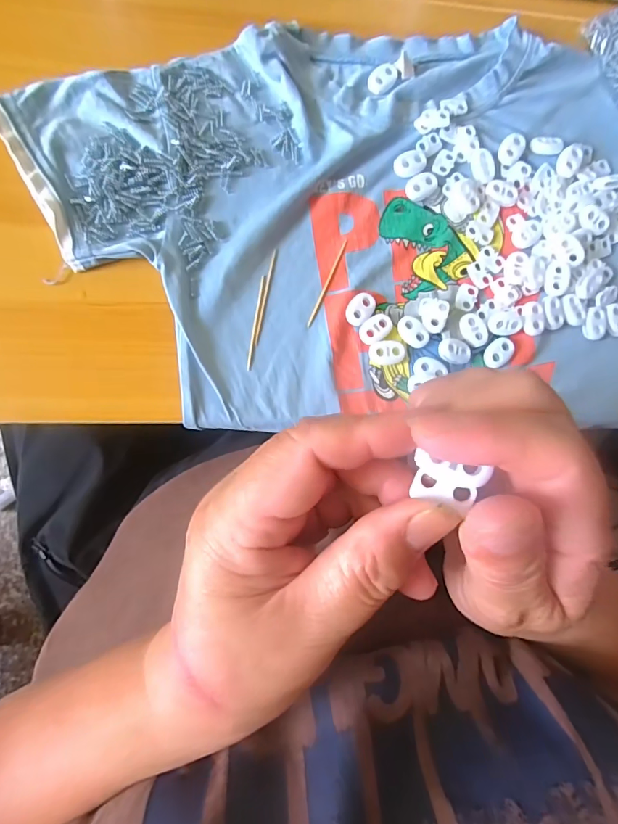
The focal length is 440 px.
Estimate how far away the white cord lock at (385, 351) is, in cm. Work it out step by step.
Opposite edges: (368, 353), (406, 353)
True size ≈ 2.4 cm
Apparent size = 406 - 368 = 38 px
Depth = focal length × true size / apparent size = 440 × 2.4 / 38 = 27.8 cm
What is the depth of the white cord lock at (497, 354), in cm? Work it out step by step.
Opposite edges: (483, 353), (514, 353)
True size ≈ 2.0 cm
Apparent size = 514 - 483 = 31 px
Depth = focal length × true size / apparent size = 440 × 2.0 / 31 = 28.4 cm
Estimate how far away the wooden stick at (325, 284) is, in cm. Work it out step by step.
Opposite edges: (346, 239), (308, 327)
True size ≈ 6.1 cm
Apparent size = √((346 - 308)² + (327 - 239)²) = 96 px
Depth = focal length × true size / apparent size = 440 × 6.1 / 96 = 28.0 cm
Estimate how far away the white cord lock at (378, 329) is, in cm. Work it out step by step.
Opposite edges: (360, 339), (390, 318)
True size ≈ 2.3 cm
Apparent size = √((390 - 360)² + (339 - 318)²) = 37 px
Depth = focal length × true size / apparent size = 440 × 2.3 / 37 = 27.4 cm
